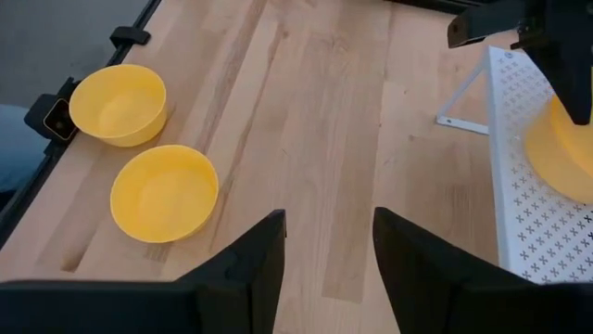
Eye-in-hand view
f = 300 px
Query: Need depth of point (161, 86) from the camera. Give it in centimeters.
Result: 40.5 centimeters from the camera.
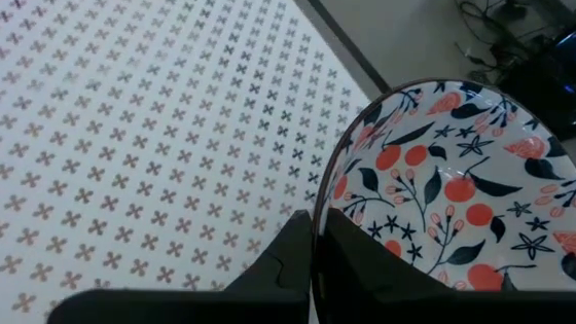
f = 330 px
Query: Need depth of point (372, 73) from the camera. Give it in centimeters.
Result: 171.3 centimeters from the camera.
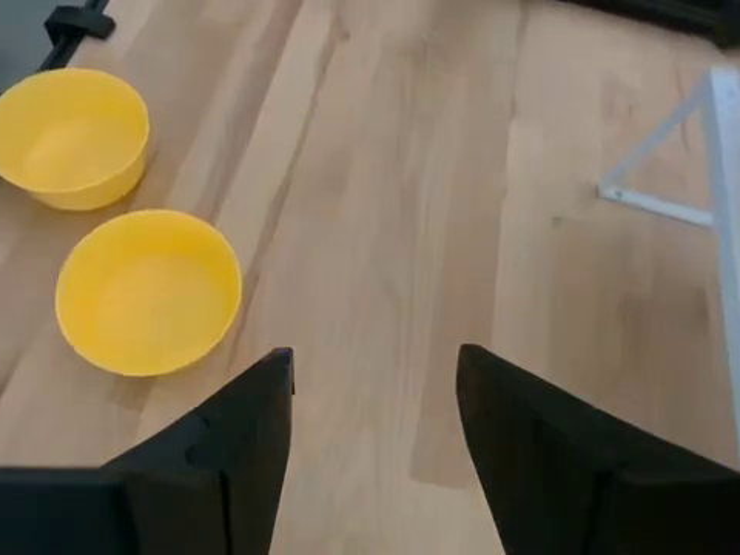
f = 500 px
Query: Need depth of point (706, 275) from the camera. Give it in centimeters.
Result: 46.7 centimeters from the camera.
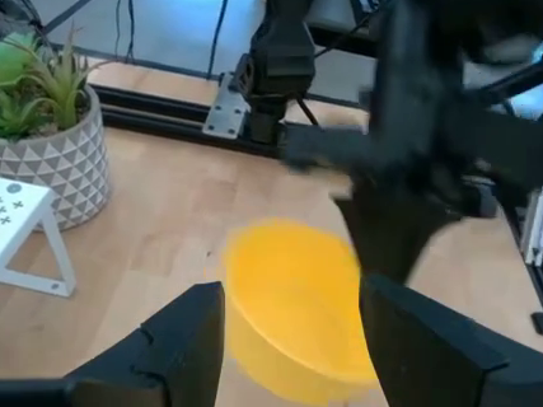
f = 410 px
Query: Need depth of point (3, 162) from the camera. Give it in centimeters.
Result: 36.5 centimeters from the camera.
